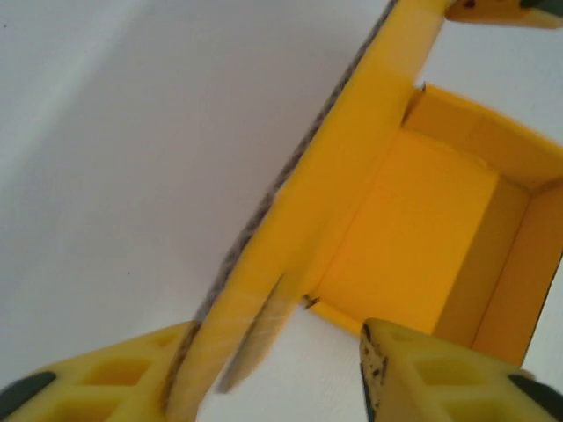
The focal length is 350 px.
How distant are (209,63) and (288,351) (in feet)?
0.666

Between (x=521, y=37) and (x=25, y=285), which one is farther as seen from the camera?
(x=521, y=37)

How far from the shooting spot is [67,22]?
245 mm

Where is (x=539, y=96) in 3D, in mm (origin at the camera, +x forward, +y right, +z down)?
(260, 199, -87)

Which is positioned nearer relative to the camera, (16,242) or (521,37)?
(16,242)

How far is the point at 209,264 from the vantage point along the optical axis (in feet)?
0.719

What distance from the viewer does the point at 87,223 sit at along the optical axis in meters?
0.219

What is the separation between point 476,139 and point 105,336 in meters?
0.269

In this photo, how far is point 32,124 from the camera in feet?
0.751

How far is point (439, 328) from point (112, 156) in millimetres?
242

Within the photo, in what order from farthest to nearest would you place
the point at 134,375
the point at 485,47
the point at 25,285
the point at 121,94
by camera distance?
the point at 485,47 > the point at 121,94 > the point at 25,285 > the point at 134,375

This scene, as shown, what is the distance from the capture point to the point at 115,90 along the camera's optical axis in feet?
0.779

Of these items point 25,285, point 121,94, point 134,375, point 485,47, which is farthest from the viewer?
point 485,47

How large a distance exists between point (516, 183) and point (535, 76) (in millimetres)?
90

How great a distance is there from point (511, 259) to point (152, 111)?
26.4 centimetres

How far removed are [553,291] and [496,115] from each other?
0.126m

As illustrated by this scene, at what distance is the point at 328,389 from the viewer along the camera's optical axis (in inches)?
8.25

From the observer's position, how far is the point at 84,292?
211 millimetres

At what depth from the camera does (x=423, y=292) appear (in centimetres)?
22.5

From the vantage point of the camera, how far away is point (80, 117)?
0.762 feet

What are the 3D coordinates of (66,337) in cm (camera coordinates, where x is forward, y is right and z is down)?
(20.5, -12.7, 7.6)

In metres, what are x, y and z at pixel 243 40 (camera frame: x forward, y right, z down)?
(0.252, -0.026, -0.126)

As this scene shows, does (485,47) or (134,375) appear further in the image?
(485,47)
